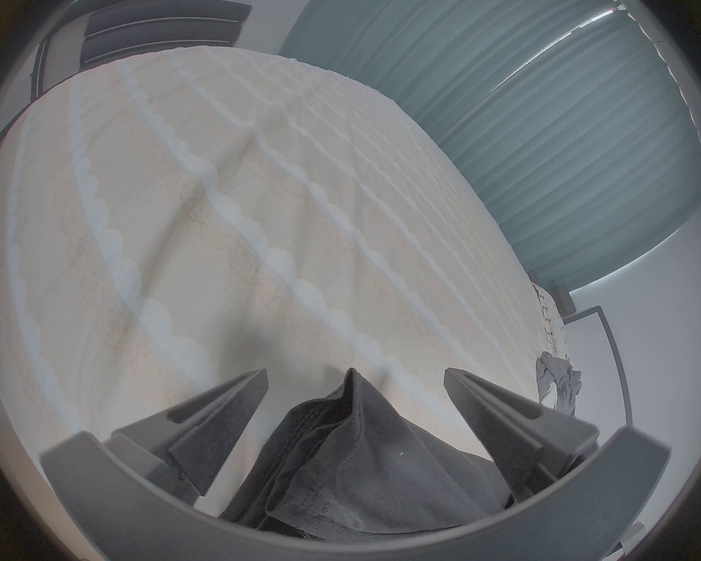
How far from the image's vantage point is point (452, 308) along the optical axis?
9.07 inches

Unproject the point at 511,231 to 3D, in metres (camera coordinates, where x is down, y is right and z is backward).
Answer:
(-0.371, 1.221, -1.201)

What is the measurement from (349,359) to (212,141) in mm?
206

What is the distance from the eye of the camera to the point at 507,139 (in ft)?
2.843

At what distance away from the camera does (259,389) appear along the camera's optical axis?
0.082 meters

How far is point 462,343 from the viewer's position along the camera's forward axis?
215 mm

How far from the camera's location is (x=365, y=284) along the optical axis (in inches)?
6.34

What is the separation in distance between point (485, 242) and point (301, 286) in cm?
59.2

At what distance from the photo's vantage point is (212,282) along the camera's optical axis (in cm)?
9.5

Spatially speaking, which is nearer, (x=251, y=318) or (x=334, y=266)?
(x=251, y=318)

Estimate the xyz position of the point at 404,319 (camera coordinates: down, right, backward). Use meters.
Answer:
(0.035, 0.049, -0.173)

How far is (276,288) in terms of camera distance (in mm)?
116

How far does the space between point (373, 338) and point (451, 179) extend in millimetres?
710

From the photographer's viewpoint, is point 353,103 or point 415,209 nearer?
point 415,209

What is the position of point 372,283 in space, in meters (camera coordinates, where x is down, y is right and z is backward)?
(0.003, 0.019, -0.166)

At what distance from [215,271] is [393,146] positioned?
424mm

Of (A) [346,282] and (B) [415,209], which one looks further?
(B) [415,209]

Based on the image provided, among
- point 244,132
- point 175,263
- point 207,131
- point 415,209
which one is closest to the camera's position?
point 175,263

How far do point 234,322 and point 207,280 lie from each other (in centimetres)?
2.8

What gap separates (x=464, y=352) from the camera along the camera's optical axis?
0.212m

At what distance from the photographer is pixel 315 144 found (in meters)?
0.202

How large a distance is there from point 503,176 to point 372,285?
4.982 feet

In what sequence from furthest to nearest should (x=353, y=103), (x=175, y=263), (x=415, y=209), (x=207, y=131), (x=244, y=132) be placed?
1. (x=353, y=103)
2. (x=415, y=209)
3. (x=244, y=132)
4. (x=207, y=131)
5. (x=175, y=263)
